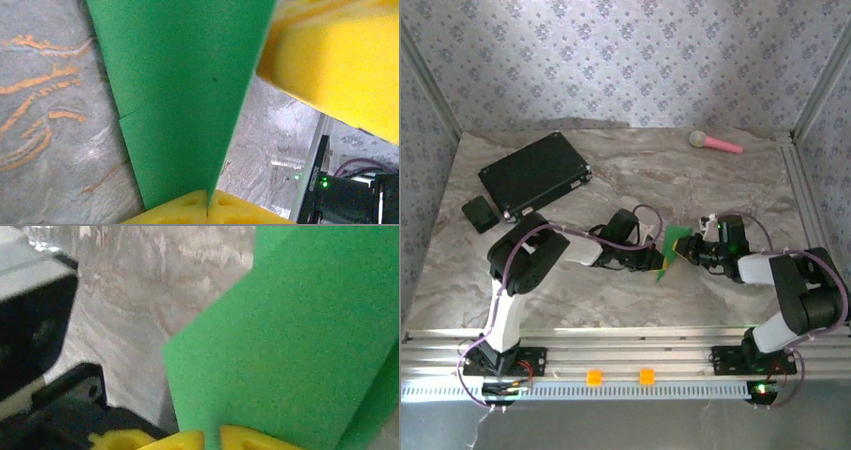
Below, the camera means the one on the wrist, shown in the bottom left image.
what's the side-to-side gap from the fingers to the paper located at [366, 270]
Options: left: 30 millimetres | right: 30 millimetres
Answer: right: 30 millimetres
